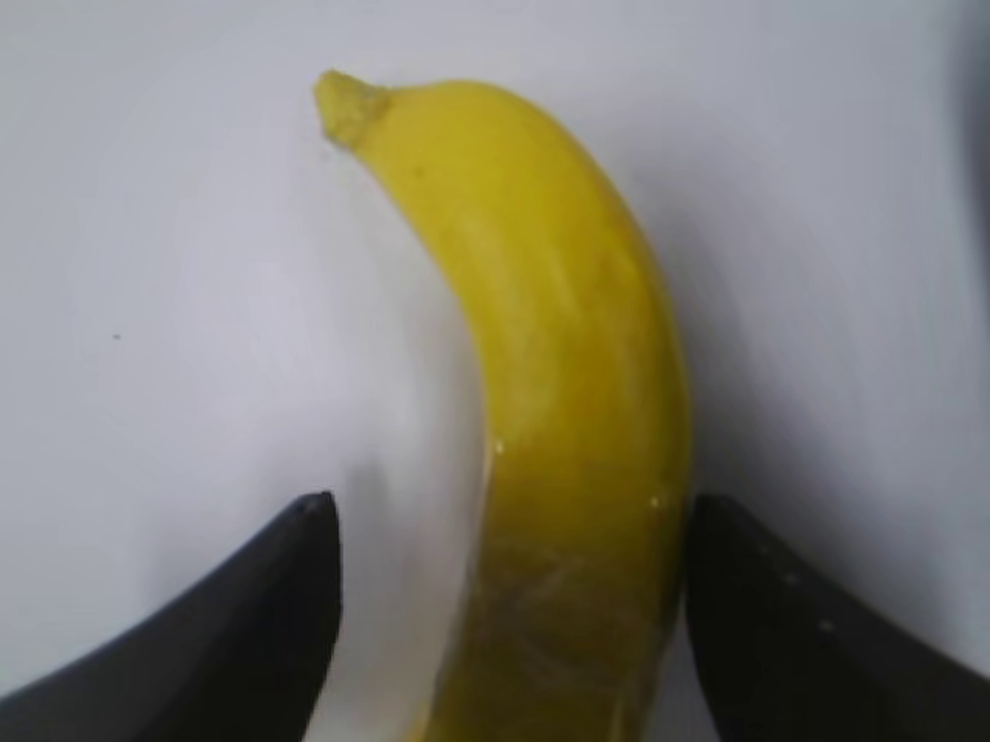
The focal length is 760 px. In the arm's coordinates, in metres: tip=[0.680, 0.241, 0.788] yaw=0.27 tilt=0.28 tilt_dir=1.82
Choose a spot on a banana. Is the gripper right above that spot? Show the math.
Banana: pixel (563, 447)
Spot straight below the gripper: (513, 554)
Error right in the image: about 0.007 m
Error up in the image: about 0.020 m
Image right, in the arm's axes = (cos(yaw), sin(yaw)) = (cos(0.27), sin(0.27)) = (0.964, 0.267)
Image up, in the arm's axes = (-sin(yaw), cos(yaw)) = (-0.267, 0.964)
Move = error right * image right + error up * image up = 0.007 * (0.964, 0.267) + 0.020 * (-0.267, 0.964) = (0.001, 0.021) m
Target = tip + move = (0.680, 0.241) + (0.001, 0.021) = (0.681, 0.262) m
Length of the move = sqrt(0.001^2 + 0.021^2) = 0.021 m
Lined up (within 0.02 m)? 0.021 >= 0.02, so no
